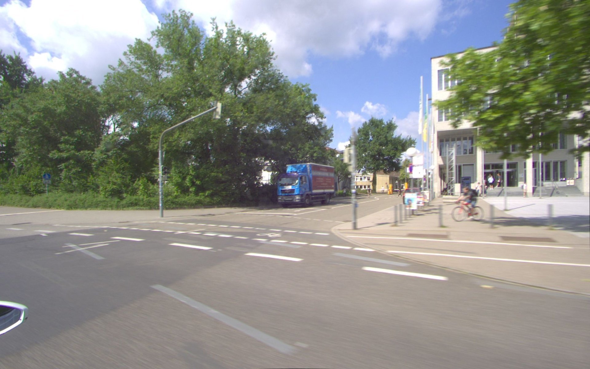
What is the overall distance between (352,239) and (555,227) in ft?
26.5

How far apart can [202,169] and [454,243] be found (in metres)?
21.7

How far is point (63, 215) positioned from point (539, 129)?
2602 cm

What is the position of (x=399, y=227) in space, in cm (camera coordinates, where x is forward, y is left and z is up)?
(1211, -418, -142)

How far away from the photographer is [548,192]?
37838mm

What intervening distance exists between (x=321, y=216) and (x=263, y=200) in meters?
13.7

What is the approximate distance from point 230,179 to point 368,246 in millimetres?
20540

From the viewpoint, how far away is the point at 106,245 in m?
8.45

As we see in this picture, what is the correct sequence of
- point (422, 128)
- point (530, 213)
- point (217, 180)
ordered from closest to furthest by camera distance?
1. point (530, 213)
2. point (422, 128)
3. point (217, 180)

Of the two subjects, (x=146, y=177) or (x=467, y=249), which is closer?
(x=467, y=249)

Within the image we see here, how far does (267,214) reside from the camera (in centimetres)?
1930

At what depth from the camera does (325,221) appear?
1578 centimetres

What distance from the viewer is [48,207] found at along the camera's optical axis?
25.1 metres

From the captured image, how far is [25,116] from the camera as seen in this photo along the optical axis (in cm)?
2635

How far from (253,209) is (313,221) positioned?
10.9 metres

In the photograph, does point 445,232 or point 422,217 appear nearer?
point 445,232

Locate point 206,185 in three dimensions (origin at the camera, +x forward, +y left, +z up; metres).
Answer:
(26.34, 7.71, 0.35)

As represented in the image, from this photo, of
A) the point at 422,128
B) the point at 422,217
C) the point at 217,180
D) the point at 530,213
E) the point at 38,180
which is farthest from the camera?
the point at 38,180

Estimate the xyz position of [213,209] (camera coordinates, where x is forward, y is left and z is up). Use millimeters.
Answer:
(24077, 6574, -1513)

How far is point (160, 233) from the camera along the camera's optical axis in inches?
426

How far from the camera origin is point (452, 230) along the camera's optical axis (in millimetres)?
10654

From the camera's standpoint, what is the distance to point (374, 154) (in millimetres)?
69235

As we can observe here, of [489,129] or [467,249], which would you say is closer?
[467,249]
